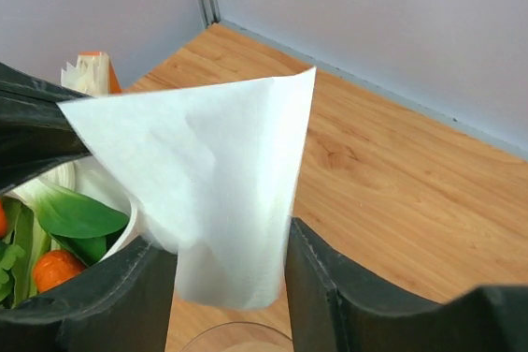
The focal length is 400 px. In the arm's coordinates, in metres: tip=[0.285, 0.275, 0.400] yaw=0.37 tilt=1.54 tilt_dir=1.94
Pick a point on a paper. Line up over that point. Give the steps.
Paper: pixel (197, 146)
Where the gripper would land: (214, 224)
Offset right in the image ≈ -0.003 m
Offset up in the image ≈ 0.023 m
Image right, in the arm's axes = (cos(yaw), sin(yaw)) = (cos(0.37), sin(0.37)) = (0.932, 0.362)
Image up, in the arm's axes = (-sin(yaw), cos(yaw)) = (-0.362, 0.932)
Move = offset right × image right + offset up × image up = -0.003 × (0.932, 0.362) + 0.023 × (-0.362, 0.932) = (-0.011, 0.020) m
New position = tip + move = (0.285, 0.275) + (-0.011, 0.020) = (0.274, 0.295) m
Length of the move = √((-0.011)² + 0.020²) = 0.023 m
Already lined up (within 0.02 m)? 0.023 ≥ 0.02, so no
